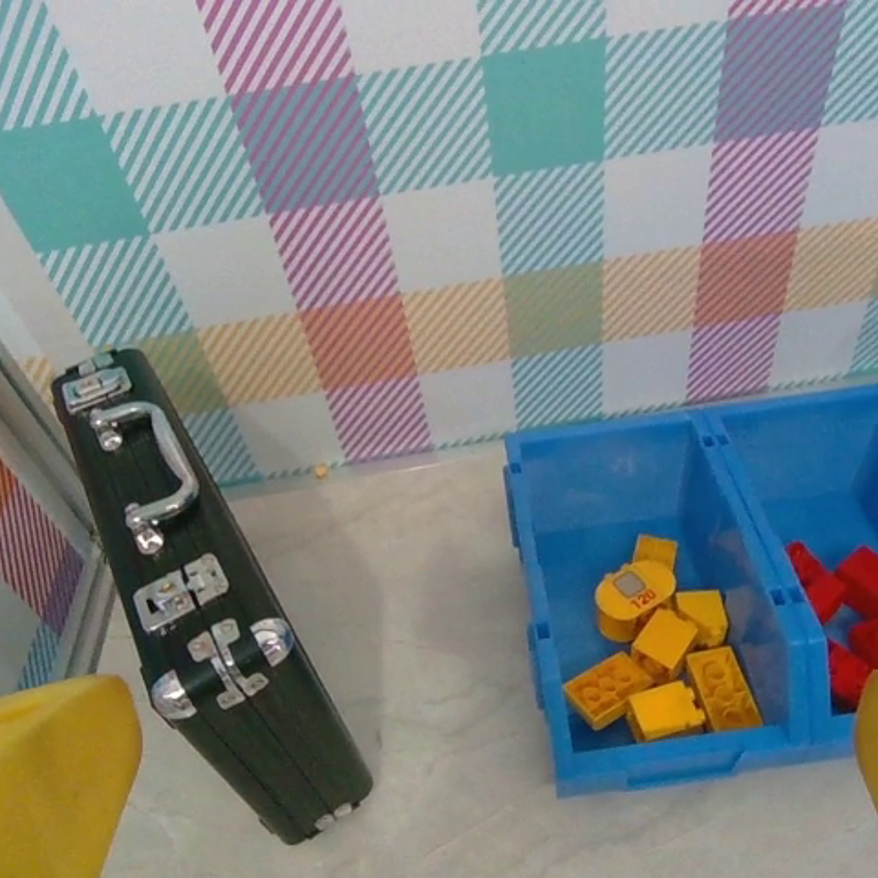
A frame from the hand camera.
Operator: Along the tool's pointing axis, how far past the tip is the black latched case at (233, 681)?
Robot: The black latched case at (233, 681) is 172mm ahead.
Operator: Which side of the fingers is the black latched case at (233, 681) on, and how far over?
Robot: 114mm left or so.
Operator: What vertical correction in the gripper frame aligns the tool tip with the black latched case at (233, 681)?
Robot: The gripper should go 164mm down.
